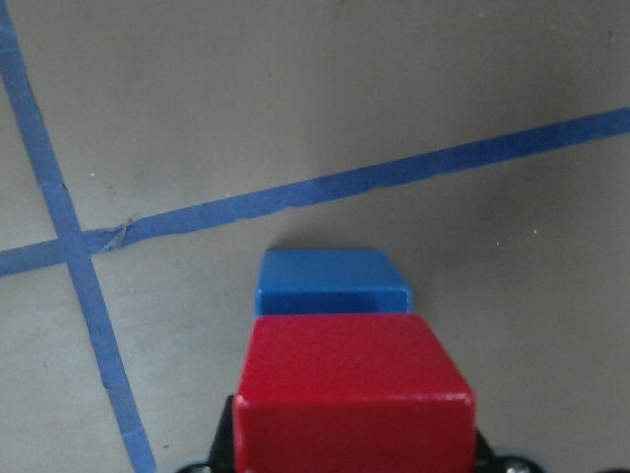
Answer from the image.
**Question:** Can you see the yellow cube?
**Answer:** No.

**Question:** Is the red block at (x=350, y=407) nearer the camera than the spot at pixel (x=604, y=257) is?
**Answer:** Yes.

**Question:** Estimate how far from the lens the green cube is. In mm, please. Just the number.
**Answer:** Not found.

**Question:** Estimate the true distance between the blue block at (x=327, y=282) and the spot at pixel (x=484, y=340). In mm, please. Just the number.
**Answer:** 90

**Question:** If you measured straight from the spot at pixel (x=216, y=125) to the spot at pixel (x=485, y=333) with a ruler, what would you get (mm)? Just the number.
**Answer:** 138

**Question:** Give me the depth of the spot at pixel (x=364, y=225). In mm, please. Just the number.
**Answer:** 206

